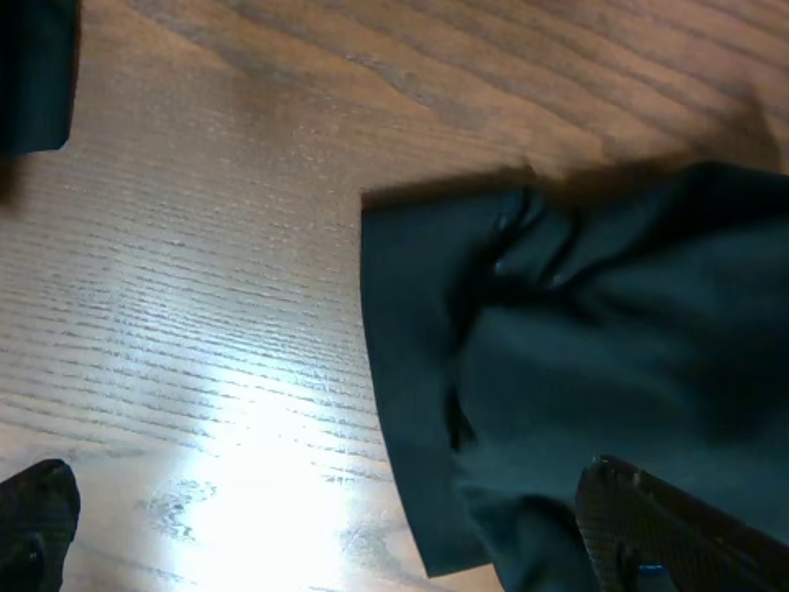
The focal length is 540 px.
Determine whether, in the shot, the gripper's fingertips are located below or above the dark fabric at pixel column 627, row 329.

below

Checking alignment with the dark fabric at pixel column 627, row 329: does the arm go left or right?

right

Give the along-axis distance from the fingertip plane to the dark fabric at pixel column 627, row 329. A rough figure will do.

roughly 13 cm

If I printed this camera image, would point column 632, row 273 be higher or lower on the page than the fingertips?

higher

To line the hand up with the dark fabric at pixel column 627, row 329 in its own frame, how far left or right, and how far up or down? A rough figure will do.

right: 13 cm / down: 4 cm

